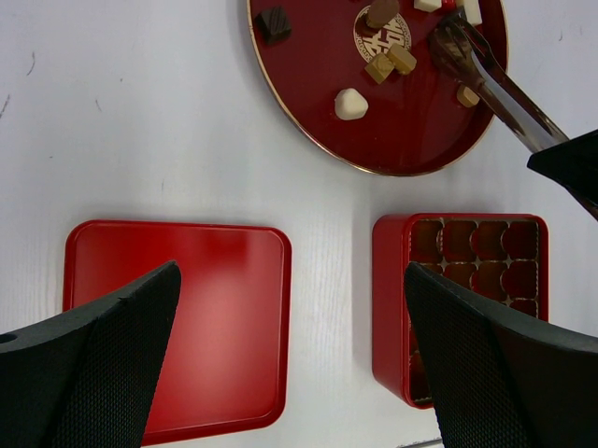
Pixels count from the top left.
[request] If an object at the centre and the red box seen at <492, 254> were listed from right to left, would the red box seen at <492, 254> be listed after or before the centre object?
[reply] before
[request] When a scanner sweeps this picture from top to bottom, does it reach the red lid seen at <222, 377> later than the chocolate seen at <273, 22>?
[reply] yes
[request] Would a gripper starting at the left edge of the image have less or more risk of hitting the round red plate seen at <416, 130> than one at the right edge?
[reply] less
